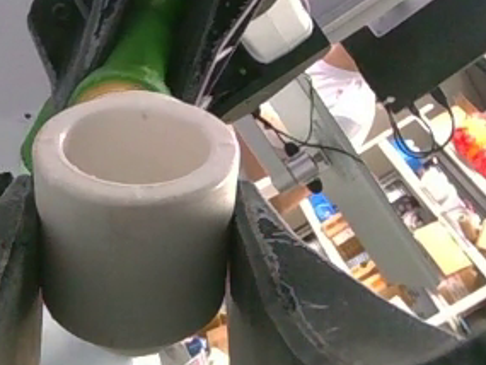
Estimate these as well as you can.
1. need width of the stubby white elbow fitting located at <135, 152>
roughly 1.2 inches
